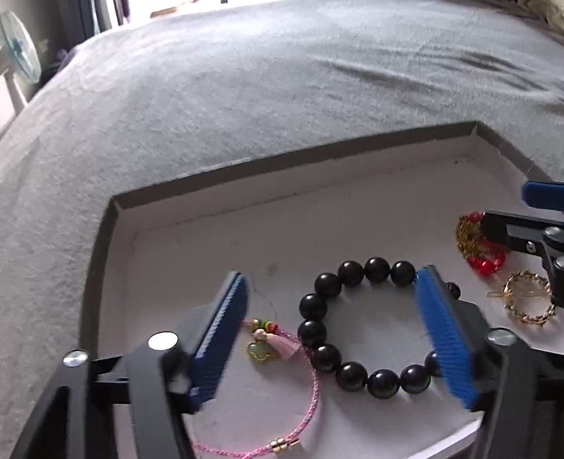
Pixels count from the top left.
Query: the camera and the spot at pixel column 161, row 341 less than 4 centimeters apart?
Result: No.
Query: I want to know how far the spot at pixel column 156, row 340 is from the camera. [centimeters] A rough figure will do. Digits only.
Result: 8
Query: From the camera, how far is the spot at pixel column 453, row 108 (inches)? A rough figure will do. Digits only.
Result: 12
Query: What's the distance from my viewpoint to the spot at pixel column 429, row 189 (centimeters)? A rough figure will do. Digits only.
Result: 22
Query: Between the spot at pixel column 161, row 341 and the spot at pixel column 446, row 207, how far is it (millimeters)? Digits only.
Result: 204
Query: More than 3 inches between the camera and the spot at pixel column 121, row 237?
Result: Yes.
